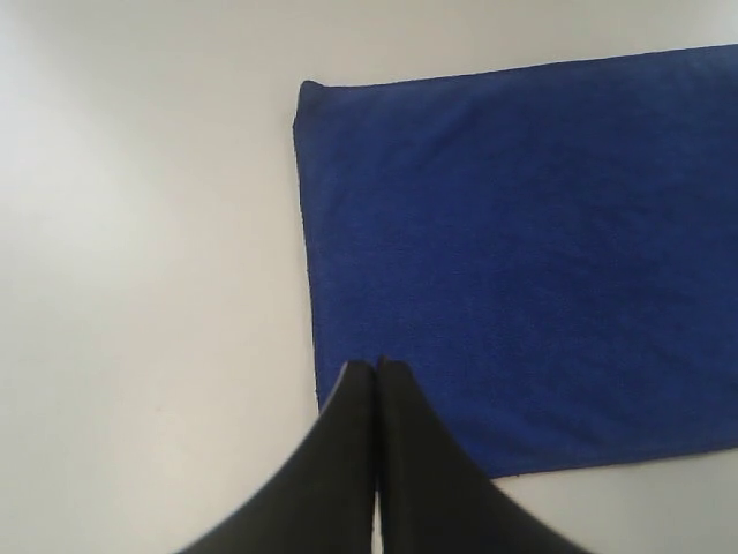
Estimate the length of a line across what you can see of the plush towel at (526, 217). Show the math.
Physical size ≈ 29.1 cm
Opposite edges: (514, 69), (548, 469)
Apparent size = √((548 − 514)² + (469 − 69)²) = 401 px
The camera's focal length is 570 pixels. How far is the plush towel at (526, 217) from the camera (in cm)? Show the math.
Distance from the camera = focal length × physical size ÷ apparent size = 570 × 29.1 ÷ 401 = 41.4 cm
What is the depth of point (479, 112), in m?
0.431
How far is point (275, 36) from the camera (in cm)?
49.3
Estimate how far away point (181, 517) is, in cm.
32.6
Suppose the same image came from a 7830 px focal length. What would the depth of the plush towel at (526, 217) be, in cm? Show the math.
Distance from the camera = focal length × physical size ÷ apparent size = 7830 × 29.1 ÷ 401 = 568.2 cm
